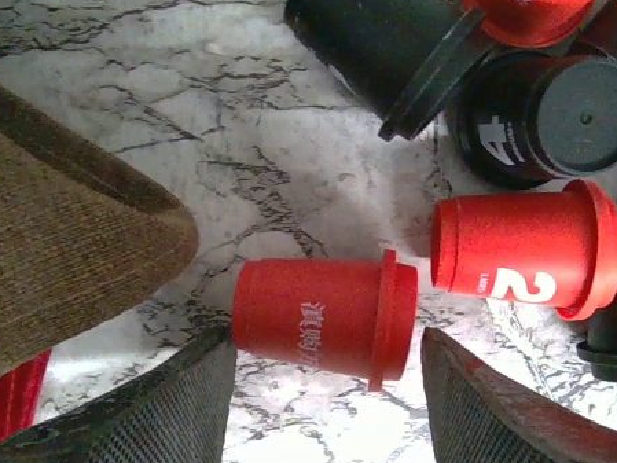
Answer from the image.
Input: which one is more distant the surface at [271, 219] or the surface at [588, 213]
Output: the surface at [271, 219]
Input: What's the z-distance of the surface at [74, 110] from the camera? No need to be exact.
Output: ~15 centimetres
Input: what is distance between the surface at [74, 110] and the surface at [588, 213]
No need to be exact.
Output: ~13 centimetres
